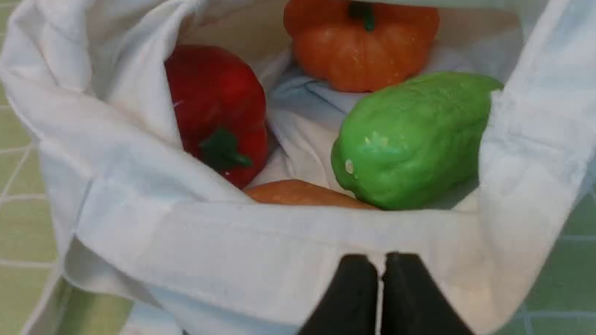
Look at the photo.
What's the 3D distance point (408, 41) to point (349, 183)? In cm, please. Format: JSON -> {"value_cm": 12.1}
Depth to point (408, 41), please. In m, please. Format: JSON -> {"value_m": 0.343}
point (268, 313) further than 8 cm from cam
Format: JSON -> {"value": true}
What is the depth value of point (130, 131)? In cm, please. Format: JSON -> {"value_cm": 21.8}
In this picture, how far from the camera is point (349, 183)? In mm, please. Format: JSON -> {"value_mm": 252}
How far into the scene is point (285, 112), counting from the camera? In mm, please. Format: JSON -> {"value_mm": 343}
